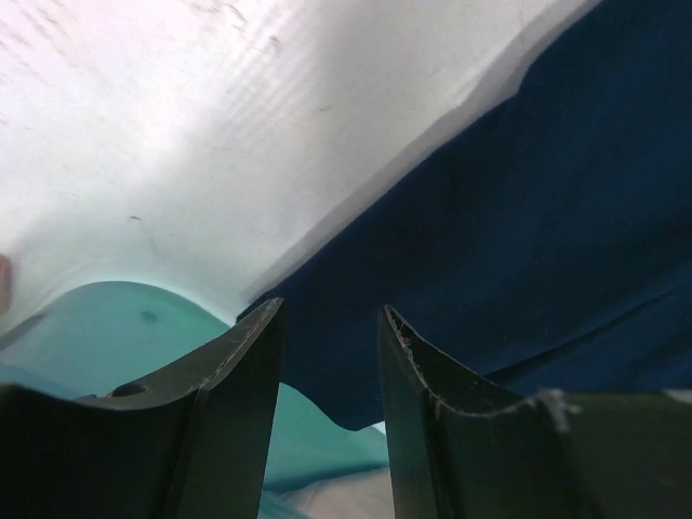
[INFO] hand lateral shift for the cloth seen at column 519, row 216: Right 66 millimeters.
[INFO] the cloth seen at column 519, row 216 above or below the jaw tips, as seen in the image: Above.
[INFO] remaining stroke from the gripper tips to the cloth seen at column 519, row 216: 25 millimeters.
